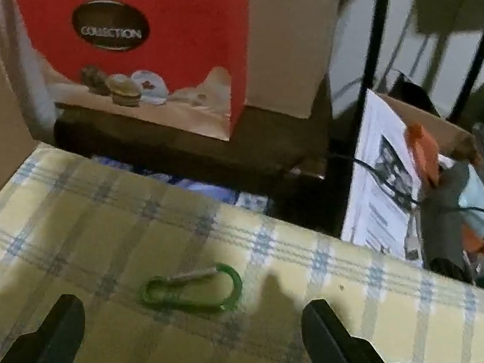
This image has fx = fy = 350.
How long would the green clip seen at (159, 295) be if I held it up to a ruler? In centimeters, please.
Around 4.5 centimeters long.
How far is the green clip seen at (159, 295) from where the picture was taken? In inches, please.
Looks like 6.0 inches.
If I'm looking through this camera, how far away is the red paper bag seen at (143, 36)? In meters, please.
Around 0.393 meters.
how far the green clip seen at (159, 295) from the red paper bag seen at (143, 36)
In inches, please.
~13.7 inches
